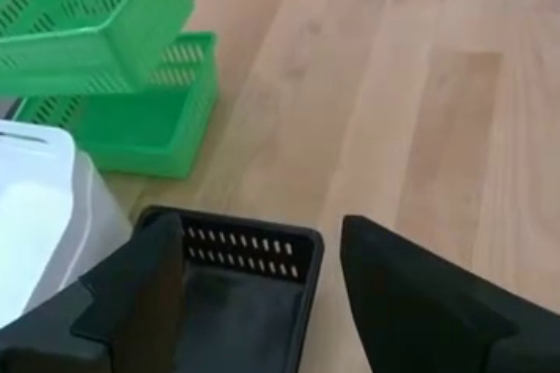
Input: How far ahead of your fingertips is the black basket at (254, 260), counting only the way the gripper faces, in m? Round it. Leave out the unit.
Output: 0.19
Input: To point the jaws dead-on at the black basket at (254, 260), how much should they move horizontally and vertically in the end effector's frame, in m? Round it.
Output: 0.01 to the right / 0.12 down
